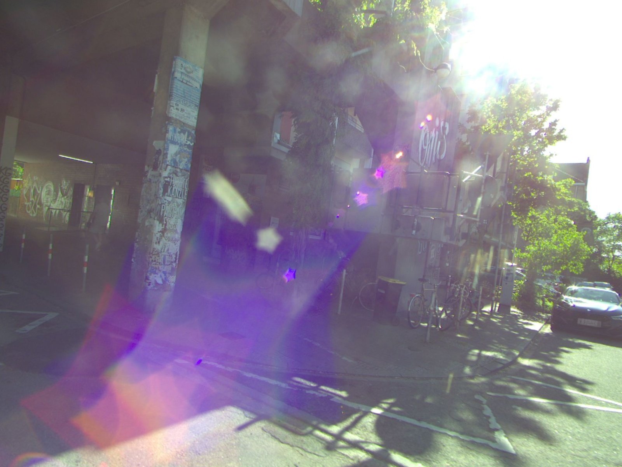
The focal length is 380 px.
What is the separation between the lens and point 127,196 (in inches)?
644

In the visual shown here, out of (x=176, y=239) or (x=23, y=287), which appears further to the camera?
(x=23, y=287)

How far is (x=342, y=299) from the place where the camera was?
8025mm

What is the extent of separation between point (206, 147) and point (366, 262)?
6945mm

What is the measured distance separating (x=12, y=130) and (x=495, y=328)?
1376cm

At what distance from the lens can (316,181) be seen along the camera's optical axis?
7.90m

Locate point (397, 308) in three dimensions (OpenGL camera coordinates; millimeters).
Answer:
(1807, -1498, -7956)

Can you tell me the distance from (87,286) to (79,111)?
655 centimetres

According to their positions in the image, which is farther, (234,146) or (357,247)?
(234,146)

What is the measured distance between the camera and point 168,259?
19.8 ft

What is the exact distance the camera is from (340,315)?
8.02m

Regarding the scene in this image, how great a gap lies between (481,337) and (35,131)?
536 inches

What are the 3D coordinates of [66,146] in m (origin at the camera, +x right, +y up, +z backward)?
(-8.84, 3.00, -13.98)

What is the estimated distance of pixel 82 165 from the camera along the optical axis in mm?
18999

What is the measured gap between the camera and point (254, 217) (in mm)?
11960

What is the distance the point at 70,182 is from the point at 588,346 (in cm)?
2224

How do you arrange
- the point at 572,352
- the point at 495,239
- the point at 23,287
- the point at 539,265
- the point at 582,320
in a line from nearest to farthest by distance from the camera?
1. the point at 23,287
2. the point at 572,352
3. the point at 582,320
4. the point at 539,265
5. the point at 495,239

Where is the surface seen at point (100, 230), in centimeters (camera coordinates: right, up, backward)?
(-693, 7, -1269)

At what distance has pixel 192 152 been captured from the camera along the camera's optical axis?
623 centimetres

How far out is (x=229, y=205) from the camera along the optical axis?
41.6 feet

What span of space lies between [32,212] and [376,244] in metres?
21.7

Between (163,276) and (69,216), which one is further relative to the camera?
(69,216)

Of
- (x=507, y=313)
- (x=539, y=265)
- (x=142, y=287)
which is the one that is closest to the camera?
(x=142, y=287)
